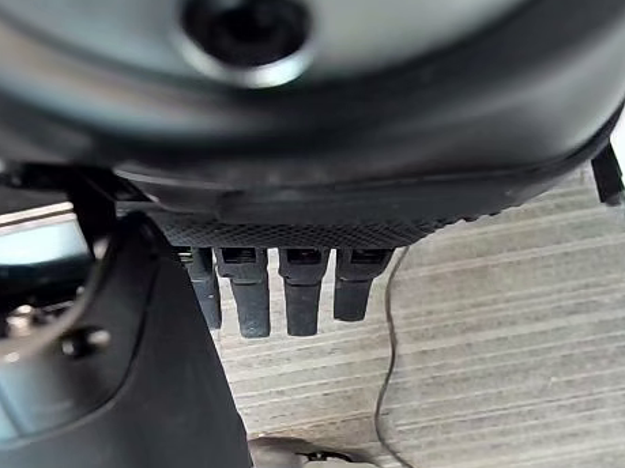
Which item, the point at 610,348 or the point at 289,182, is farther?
the point at 610,348

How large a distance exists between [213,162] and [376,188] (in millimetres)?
25

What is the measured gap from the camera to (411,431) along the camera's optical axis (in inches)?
23.50

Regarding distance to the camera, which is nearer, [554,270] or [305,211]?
[305,211]

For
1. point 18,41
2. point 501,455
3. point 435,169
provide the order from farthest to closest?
point 501,455
point 435,169
point 18,41

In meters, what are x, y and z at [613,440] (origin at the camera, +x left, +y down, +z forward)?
(-0.440, 0.302, 0.596)

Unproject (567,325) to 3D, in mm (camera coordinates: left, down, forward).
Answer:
(-381, 140, 628)

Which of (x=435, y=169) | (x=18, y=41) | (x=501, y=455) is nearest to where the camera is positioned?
(x=18, y=41)

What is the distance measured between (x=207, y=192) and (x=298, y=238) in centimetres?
3.4

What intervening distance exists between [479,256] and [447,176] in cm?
63.4

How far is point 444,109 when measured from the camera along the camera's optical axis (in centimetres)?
5.5

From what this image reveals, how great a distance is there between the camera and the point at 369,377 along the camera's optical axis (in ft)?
2.011

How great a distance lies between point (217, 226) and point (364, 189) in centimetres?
3.4

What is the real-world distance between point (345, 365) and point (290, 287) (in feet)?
1.644

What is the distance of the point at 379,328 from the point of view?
629 millimetres

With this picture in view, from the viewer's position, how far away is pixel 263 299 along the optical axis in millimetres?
153

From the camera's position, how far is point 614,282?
2.096ft

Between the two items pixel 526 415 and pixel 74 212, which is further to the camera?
pixel 526 415

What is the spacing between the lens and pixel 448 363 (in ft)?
2.027

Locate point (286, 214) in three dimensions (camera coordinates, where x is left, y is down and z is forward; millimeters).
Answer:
(5, -3, 73)

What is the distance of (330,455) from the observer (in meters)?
0.588

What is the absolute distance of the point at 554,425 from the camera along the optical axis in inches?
23.64

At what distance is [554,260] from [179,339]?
0.708 metres
